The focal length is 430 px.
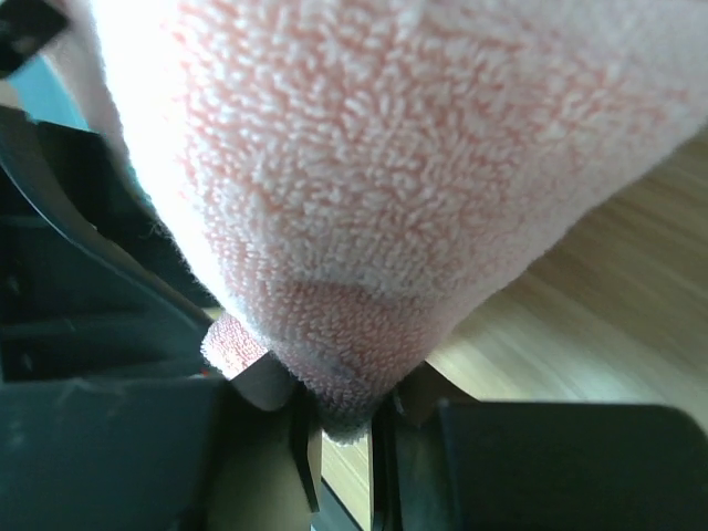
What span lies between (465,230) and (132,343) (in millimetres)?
156

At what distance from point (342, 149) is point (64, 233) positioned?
0.139 metres

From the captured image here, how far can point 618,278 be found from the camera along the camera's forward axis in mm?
91

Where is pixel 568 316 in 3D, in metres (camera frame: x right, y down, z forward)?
(0.052, 0.013, 0.105)

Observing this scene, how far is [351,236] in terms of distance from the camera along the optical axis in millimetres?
65

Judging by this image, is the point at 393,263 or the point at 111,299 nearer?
the point at 393,263

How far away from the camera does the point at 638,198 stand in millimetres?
82

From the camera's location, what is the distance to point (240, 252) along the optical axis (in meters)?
0.069

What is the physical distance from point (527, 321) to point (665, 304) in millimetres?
34

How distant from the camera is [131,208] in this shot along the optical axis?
233 mm

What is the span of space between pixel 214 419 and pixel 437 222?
42mm

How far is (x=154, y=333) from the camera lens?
174 mm

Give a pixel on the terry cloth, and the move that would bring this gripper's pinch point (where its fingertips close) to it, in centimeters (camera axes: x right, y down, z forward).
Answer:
[364,166], offset (0.4, -3.1, -9.1)

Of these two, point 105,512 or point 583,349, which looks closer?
point 105,512

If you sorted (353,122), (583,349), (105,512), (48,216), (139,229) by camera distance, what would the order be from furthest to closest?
1. (139,229)
2. (48,216)
3. (583,349)
4. (353,122)
5. (105,512)

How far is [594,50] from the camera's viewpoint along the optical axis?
0.180ft

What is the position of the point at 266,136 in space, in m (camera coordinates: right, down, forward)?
(-0.012, -0.017, 0.057)

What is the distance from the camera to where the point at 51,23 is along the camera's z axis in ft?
0.613
